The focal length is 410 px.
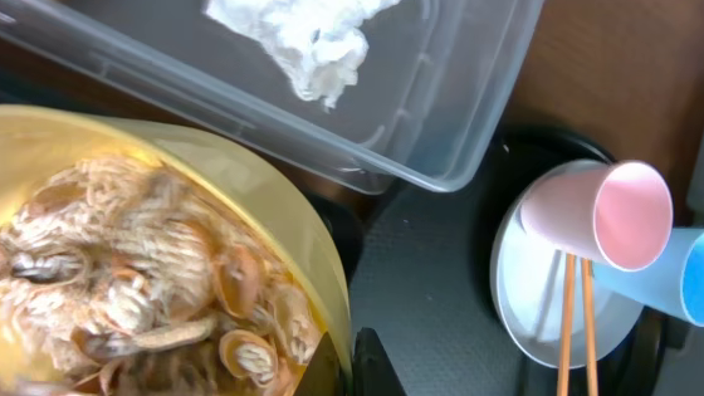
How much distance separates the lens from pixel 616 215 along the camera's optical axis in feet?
1.021

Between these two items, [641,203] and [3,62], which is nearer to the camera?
[3,62]

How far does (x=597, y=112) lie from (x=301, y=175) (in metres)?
0.299

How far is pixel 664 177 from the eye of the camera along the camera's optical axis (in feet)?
1.412

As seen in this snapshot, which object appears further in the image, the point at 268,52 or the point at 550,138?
the point at 550,138

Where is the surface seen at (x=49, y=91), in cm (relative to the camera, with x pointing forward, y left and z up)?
(23.5, 17.4, 6.2)

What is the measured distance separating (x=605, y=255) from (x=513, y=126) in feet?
0.405

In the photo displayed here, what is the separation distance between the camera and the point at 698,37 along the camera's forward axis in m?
0.439

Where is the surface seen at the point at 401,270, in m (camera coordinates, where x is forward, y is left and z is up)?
(0.324, -0.040, -0.058)

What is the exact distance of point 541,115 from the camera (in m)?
0.369

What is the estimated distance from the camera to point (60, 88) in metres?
0.244

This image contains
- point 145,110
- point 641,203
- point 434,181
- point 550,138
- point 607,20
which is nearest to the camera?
point 434,181

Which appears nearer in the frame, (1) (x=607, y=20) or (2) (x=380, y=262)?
(2) (x=380, y=262)

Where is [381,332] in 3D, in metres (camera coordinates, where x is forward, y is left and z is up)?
(0.320, -0.023, -0.106)

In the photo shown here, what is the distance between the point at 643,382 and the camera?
0.407 metres

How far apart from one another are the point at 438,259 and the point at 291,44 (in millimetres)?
200

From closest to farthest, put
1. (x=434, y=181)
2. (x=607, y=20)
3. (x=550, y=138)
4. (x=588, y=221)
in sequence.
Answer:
(x=434, y=181)
(x=588, y=221)
(x=550, y=138)
(x=607, y=20)

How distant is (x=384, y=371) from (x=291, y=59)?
0.229m

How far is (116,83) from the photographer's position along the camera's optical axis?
0.252 metres

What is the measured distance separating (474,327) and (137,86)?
0.316 m

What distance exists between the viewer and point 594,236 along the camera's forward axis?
280 millimetres

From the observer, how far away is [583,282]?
0.378 meters

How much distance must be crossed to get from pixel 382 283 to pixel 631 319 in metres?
0.267
